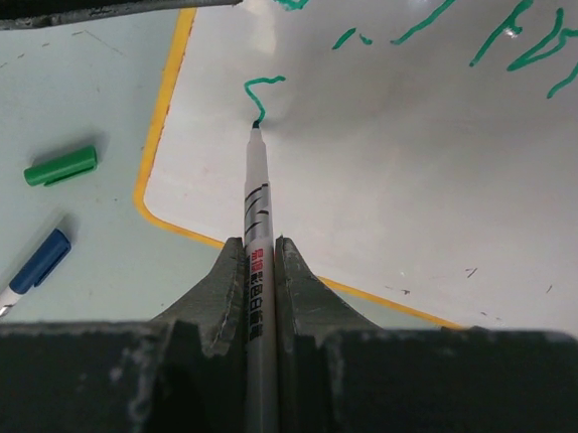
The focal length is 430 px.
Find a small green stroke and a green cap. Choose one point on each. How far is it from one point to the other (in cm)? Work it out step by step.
Small green stroke: at (250, 84), depth ≈ 17.6 cm
Green cap: at (75, 164), depth ≈ 25.4 cm
Offset across the image ≈ 10.9 cm
Depth offset = 25.4 − 17.6 = 7.8 cm
Straight-line distance = √(offset across the image² + depth offset²) = √(10.9² + 7.8²) = 13.4 cm
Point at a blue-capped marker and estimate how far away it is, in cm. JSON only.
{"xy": [54, 248], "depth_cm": 25.3}
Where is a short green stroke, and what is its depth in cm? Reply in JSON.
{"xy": [291, 4], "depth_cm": 15.1}
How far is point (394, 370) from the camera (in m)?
0.032
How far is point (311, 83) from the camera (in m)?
0.172
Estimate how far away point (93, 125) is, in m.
0.263
